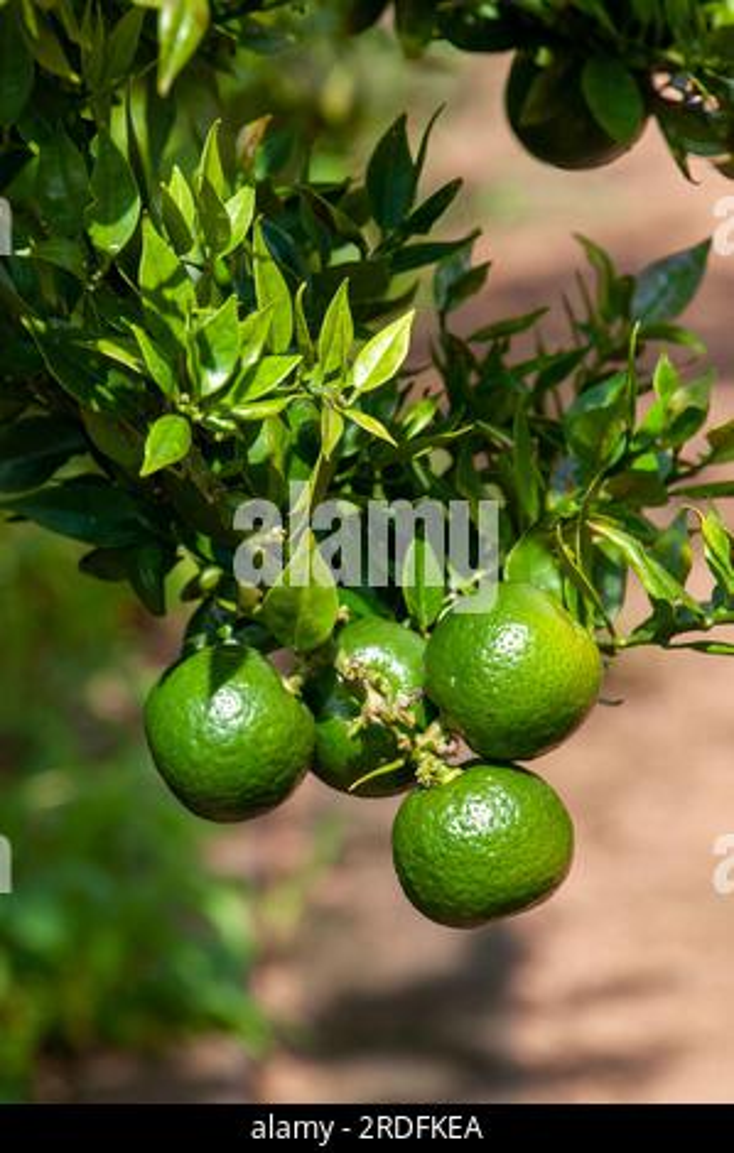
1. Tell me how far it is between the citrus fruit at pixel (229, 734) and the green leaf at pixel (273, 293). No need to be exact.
~0.14 m
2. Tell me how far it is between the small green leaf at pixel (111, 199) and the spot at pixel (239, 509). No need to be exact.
~0.10 m
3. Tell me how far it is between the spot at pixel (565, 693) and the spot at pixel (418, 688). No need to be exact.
~0.05 m
